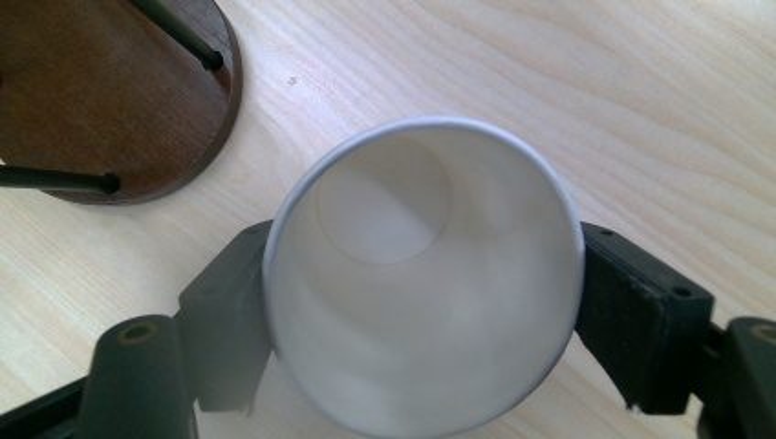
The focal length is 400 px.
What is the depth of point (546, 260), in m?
0.090
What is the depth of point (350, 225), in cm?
15.4
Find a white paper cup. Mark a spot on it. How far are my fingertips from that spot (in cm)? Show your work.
Where the fingertips would meet: pixel (418, 242), depth ≈ 11.2 cm
White paper cup: pixel (423, 255), depth ≈ 15.1 cm
Forward = object depth − fingertip depth = 15.1 − 11.2 = 3.9 cm
Right of the fingertips ≈ 0.5 cm
Down from the fingertips ≈ 0.7 cm
Distance = √(forward² + right² + down²) = √(3.9² + 0.5² + 0.7²) = 4.0 cm
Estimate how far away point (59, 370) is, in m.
0.167
